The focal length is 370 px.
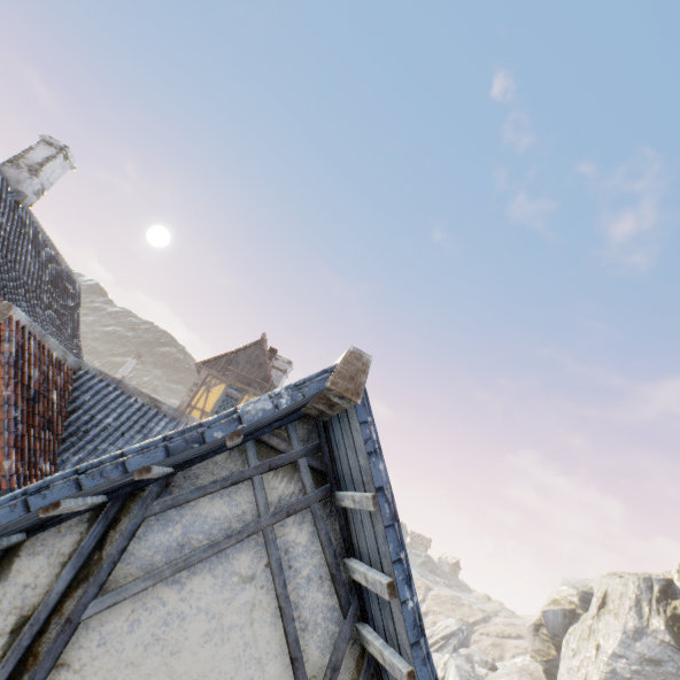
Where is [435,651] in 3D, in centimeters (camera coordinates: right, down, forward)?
(1125, 3671, 4415)

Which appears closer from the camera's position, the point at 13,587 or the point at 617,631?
the point at 13,587

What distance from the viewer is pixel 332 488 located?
2826 millimetres

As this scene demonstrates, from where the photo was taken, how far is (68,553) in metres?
2.28

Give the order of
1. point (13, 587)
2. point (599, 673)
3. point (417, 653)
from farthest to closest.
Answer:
point (599, 673) > point (13, 587) > point (417, 653)

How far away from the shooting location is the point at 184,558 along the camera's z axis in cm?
241

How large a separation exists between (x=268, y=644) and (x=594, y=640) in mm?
41066

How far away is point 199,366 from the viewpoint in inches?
768

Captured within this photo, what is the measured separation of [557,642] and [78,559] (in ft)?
157

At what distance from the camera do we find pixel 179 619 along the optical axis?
2331 mm

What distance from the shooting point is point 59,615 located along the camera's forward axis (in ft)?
7.14

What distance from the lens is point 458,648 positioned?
4370 centimetres

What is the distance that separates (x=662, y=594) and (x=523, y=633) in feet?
140

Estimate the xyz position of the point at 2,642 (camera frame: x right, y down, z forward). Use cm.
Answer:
(-187, 168, 207)

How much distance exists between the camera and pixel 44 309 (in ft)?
40.0

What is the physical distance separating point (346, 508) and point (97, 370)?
334 inches

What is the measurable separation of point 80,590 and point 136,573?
30 centimetres

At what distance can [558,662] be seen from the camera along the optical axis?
34.6m

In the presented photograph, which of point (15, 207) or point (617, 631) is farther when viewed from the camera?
point (617, 631)

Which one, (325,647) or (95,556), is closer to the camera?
(95,556)

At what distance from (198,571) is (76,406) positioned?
715 cm

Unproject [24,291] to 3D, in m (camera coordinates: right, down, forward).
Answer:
(-9.44, -1.45, 10.93)

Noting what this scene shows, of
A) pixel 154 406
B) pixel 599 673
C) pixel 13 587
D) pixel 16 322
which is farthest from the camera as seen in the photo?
pixel 599 673
